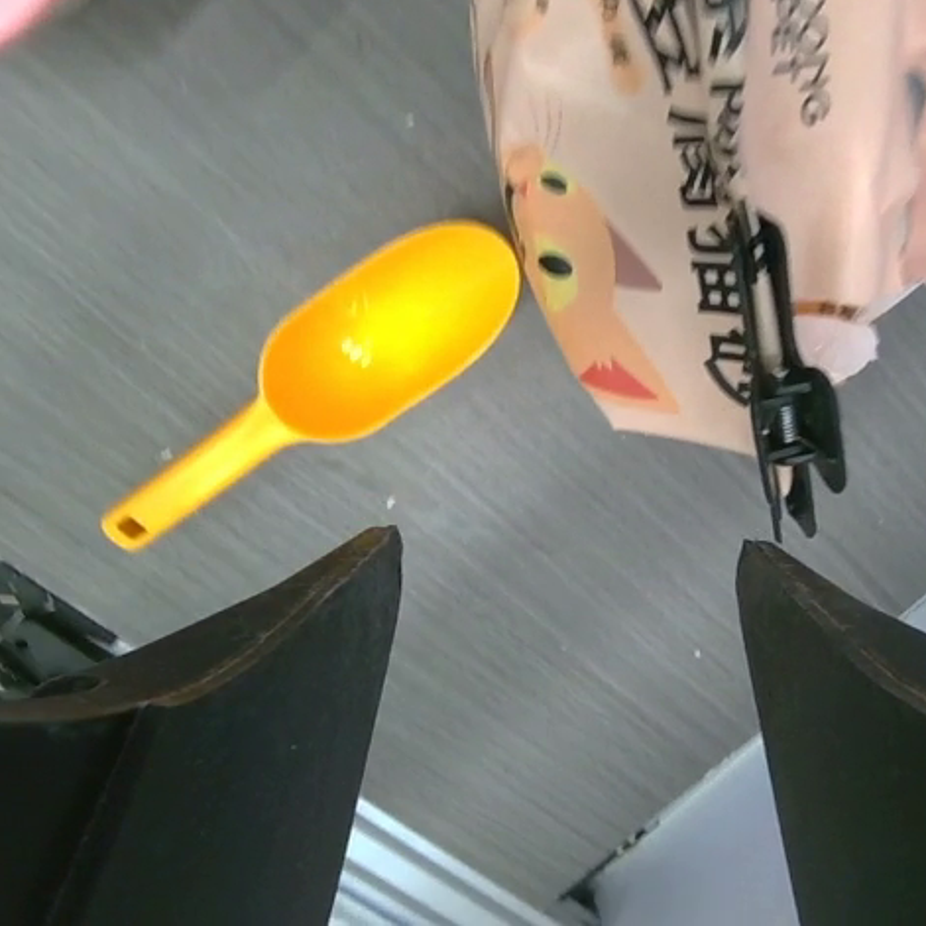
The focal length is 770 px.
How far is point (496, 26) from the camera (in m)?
0.239
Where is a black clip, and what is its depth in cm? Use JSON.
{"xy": [795, 405], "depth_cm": 20.4}
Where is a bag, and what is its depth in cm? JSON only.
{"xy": [645, 105], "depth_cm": 21.0}
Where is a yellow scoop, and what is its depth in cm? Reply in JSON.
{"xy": [409, 317], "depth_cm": 33.3}
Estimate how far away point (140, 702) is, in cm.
6.3
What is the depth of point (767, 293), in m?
0.200
